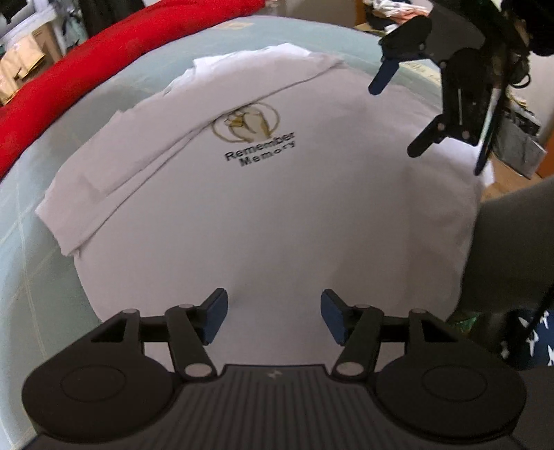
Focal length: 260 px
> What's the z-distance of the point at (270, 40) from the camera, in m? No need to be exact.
0.44
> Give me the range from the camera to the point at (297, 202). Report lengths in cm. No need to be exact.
20
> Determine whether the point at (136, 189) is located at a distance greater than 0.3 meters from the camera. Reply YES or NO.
NO
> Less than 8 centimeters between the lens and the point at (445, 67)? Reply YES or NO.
NO
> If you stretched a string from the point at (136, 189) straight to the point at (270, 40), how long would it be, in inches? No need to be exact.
18
